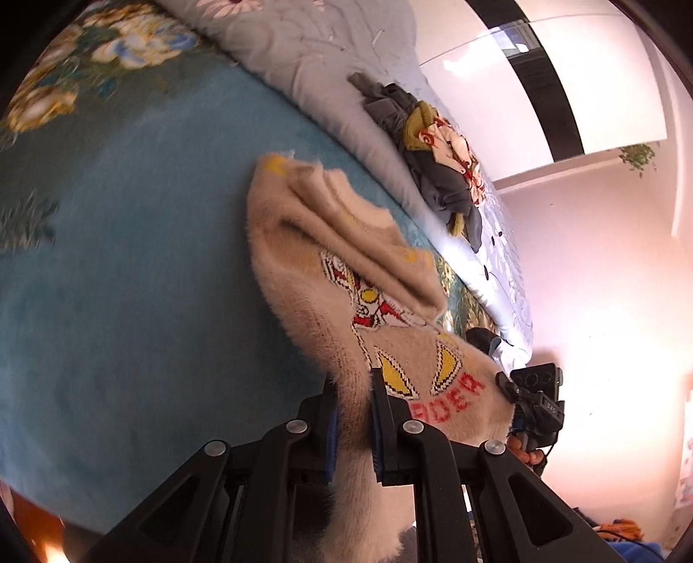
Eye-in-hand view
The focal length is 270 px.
- what is distance of the spot at pixel (521,108) to the camera
Answer in centimetres. Format: JSON
- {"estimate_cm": 109.1}
- What is the distance between the spot at pixel (465,257) and the spot at pixel (493,210), measured point to point? Answer in centimetres. Format: JSON
- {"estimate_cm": 84.9}
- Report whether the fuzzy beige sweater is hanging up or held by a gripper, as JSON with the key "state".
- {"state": "held by a gripper"}
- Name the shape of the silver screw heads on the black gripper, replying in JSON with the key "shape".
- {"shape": "round"}
- Is the separation between the blue patterned blanket near (130,269) and the camera under 10 cm? Format: JSON
- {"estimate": false}
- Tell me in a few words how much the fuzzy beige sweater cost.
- Can't tell from the photo.
- Please determine how far apart the spot at pixel (569,293) and the blue patterned blanket near (130,269) are. Answer in centimetres. Format: JSON
- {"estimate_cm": 273.9}
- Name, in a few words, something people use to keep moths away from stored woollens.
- Cedar blocks
